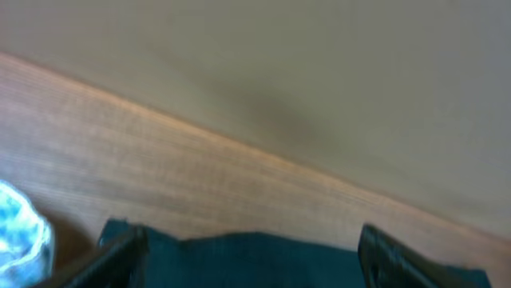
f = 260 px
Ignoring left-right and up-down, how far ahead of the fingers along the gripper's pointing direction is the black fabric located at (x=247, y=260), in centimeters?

The approach-axis offset between the TCP and the black fabric located at (x=247, y=260) is 10.7 centimeters.

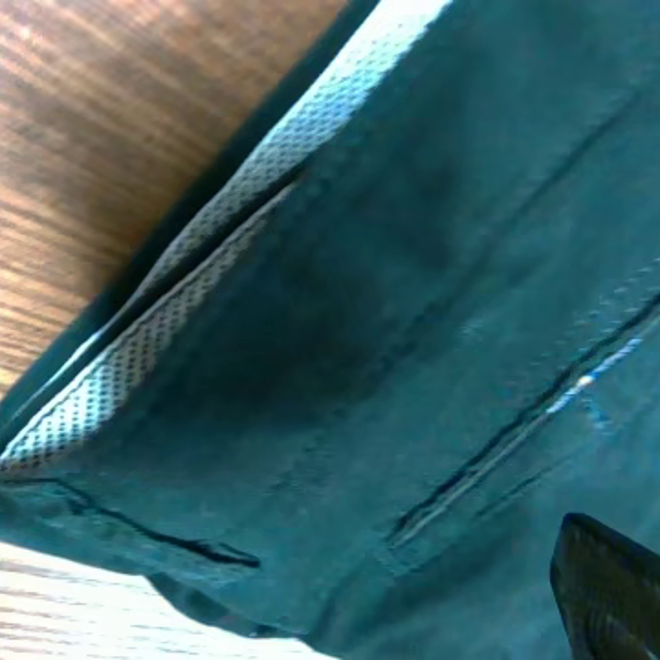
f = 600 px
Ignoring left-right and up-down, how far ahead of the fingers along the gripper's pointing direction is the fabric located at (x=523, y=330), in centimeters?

The approach-axis offset between the TCP and the fabric located at (x=523, y=330) is 4.8 centimeters.

